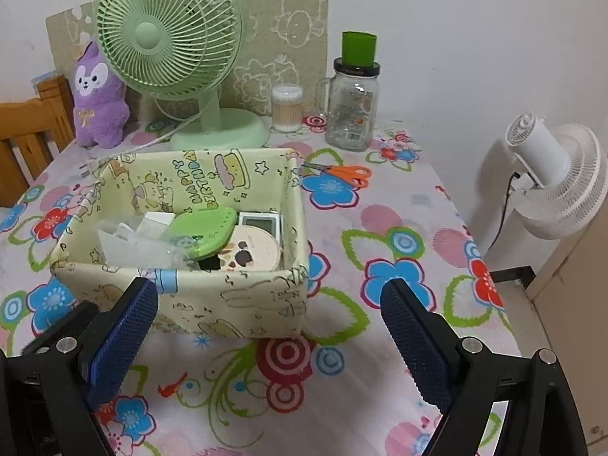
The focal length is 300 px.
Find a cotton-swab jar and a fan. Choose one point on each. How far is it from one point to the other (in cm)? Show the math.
Cotton-swab jar: pixel (285, 96), depth ~ 49.3 cm
Fan: pixel (168, 10), depth ~ 27.9 cm
Difference in the image plane ~ 14.7 cm
Depth difference = 49.3 - 27.9 = 21.4 cm
Total distance = sqrt(difference in the image plane**2 + depth difference**2) = sqrt(14.7**2 + 21.4**2) = 26.0 cm
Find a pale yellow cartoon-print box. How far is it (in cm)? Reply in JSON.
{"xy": [241, 302], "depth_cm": 19.6}
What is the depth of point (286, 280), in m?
0.181
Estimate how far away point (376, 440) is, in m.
0.164
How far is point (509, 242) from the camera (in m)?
0.864
